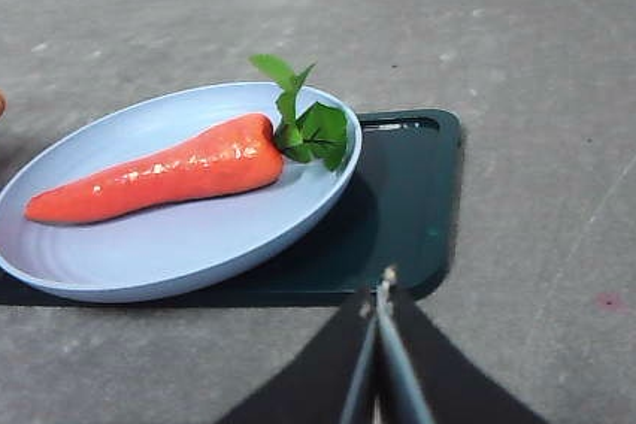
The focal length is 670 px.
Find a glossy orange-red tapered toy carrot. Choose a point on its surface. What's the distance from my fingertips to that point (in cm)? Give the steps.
Where the fingertips would meet: at (382, 332), depth ≈ 12.3 cm
Glossy orange-red tapered toy carrot: at (235, 157), depth ≈ 36.2 cm
Ahead = object depth − fingertip depth = 36.2 − 12.3 = 23.9 cm
Right of the fingertips ≈ -7.8 cm
Down from the fingertips ≈ -3.7 cm
Straight-line distance = √(ahead² + right² + down²) = √(23.9² + (-7.8)² + (-3.7)²) = 25.4 cm
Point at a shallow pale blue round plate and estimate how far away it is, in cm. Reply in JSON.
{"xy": [161, 251], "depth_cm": 34.8}
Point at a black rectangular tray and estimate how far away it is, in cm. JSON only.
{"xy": [393, 217], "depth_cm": 35.0}
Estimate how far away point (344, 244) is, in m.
0.338
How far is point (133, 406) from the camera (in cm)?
27.9
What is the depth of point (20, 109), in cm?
55.4
